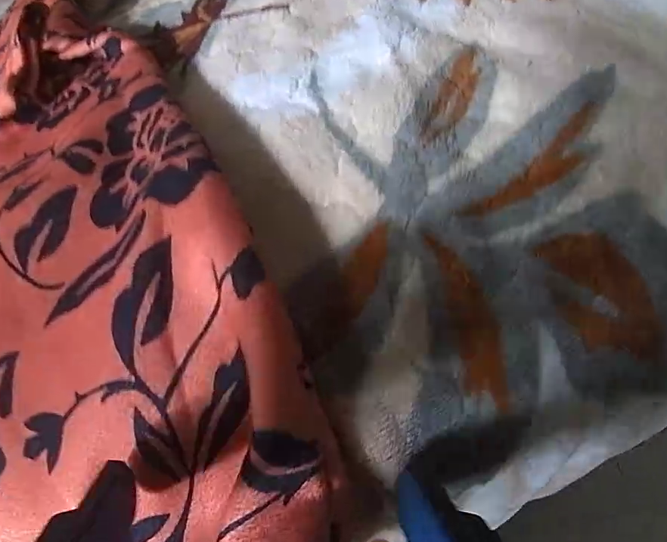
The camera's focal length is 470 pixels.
(1) Estimate the distance from the camera to pixel (564,392).
Solution: roughly 10.3 cm
(2) Estimate how far pixel (131,477) lies from pixel (554,349) in the physical scene.
Solution: roughly 10.6 cm
(3) Find the depth of pixel (262,155).
Solution: roughly 13.6 cm
(4) What's the camera depth reading for pixel (131,477)?
Solution: roughly 9.2 cm
